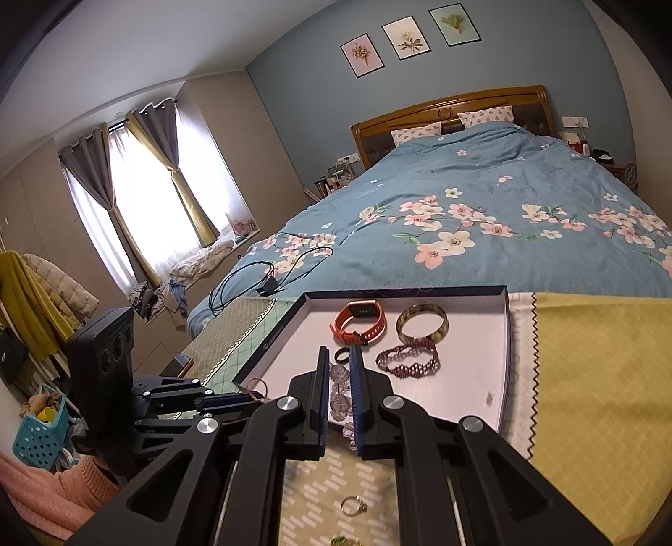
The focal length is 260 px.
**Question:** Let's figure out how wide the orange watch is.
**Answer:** 7.0 centimetres

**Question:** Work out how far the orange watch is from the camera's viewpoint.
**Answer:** 34.1 centimetres

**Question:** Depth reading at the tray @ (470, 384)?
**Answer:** 20.9 centimetres

